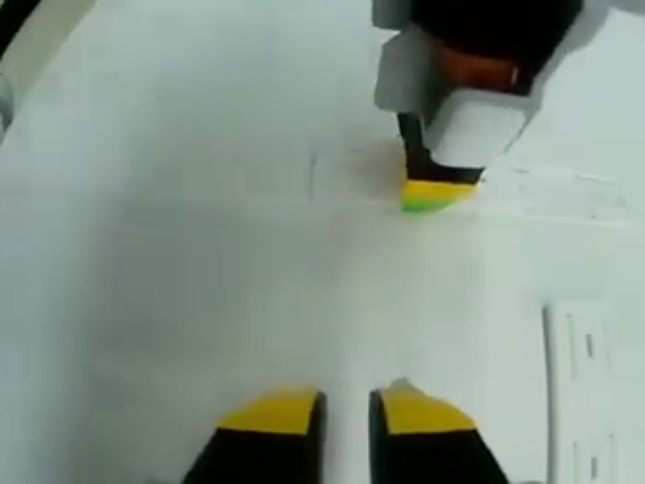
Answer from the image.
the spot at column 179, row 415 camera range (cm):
14.4
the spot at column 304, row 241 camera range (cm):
17.7
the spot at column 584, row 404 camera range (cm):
14.4
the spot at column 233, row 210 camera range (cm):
18.3
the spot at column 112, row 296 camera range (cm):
16.3
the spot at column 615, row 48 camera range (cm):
25.5
